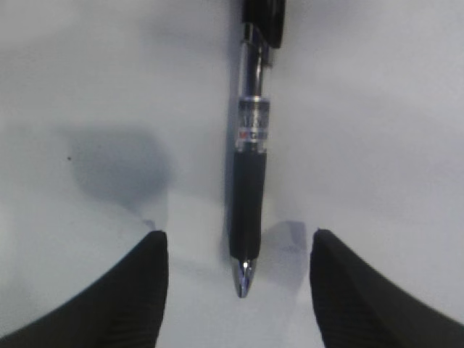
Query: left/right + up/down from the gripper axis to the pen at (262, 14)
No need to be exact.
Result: right: 1 centimeter; up: 8 centimeters
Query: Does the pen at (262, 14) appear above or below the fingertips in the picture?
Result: above
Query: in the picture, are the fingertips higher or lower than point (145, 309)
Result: higher
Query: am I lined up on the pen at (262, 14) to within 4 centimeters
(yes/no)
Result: no
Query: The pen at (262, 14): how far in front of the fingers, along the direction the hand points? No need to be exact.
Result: 2 centimeters
